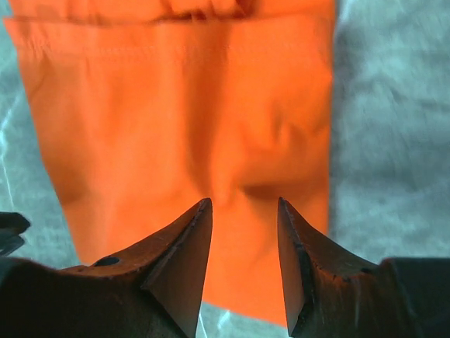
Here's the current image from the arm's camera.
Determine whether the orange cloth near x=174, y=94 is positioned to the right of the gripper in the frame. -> no
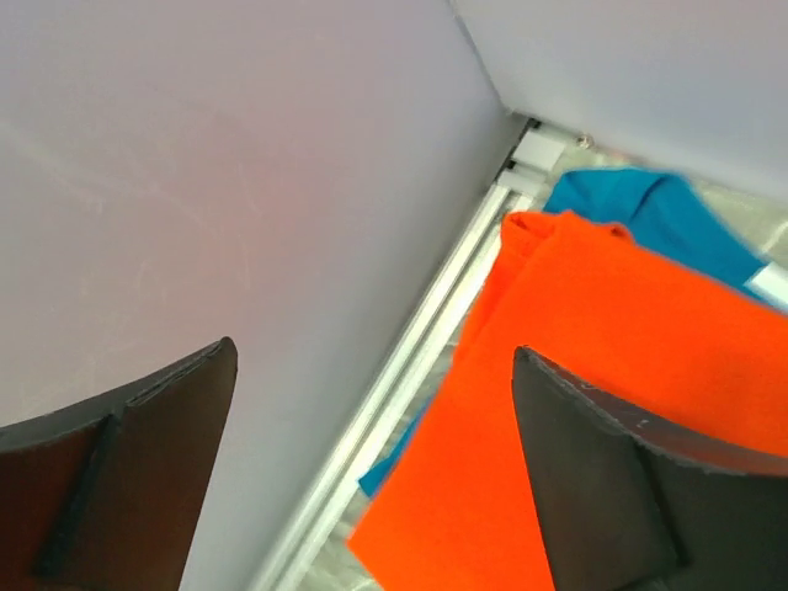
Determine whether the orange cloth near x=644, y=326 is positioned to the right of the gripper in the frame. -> yes
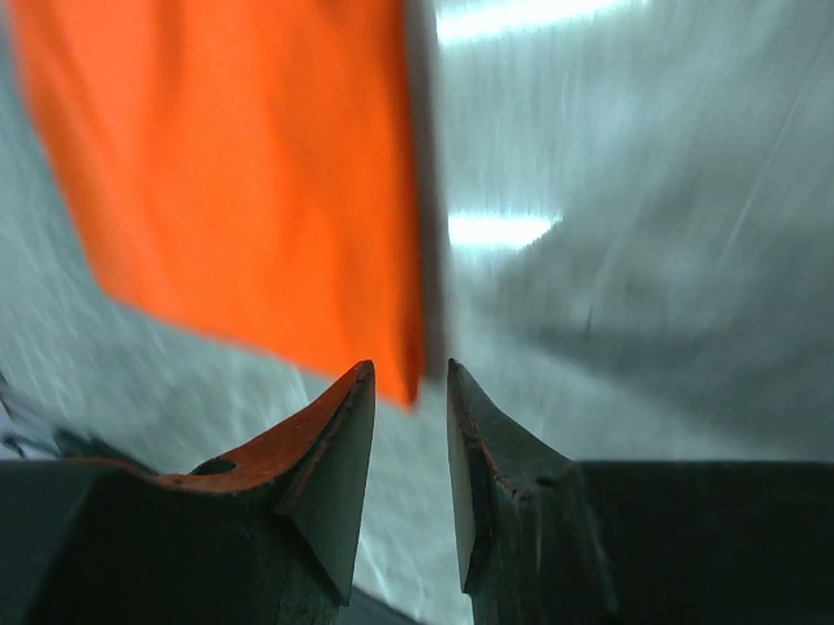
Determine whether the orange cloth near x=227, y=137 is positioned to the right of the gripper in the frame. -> no
